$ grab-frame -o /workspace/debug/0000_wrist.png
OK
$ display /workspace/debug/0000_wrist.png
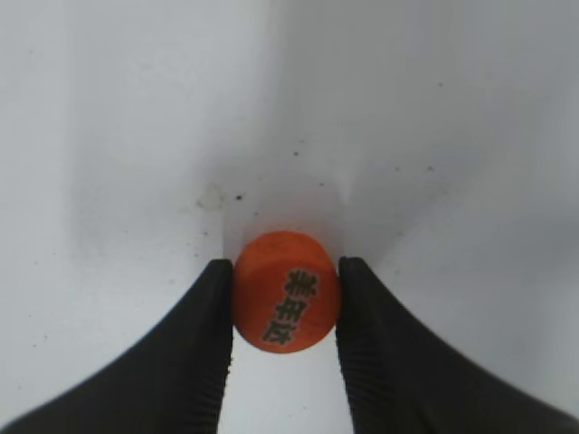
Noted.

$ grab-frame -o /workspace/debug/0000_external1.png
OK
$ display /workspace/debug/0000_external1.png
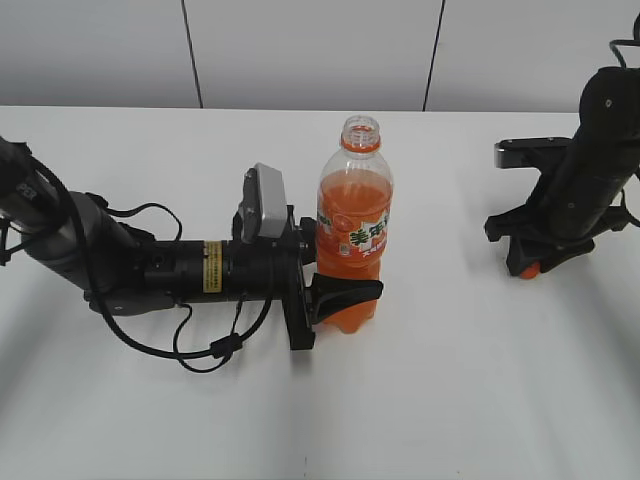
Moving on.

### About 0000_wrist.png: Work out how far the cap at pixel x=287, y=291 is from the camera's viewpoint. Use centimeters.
Roughly 10.7 cm.

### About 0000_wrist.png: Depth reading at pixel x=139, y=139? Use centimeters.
The camera is 11.1 cm from pixel x=139, y=139.

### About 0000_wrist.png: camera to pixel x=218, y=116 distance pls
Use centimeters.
10.8 cm from the camera.

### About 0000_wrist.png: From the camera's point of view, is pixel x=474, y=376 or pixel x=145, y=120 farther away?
The farther one is pixel x=145, y=120.

